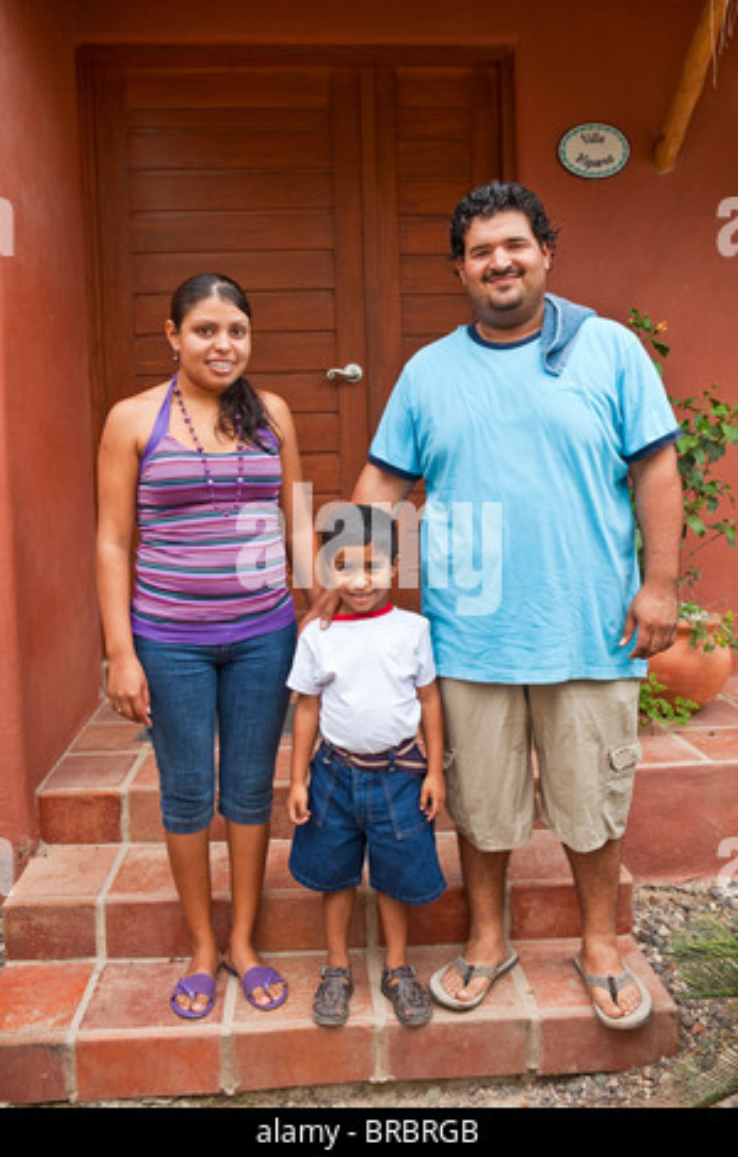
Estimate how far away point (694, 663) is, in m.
3.625
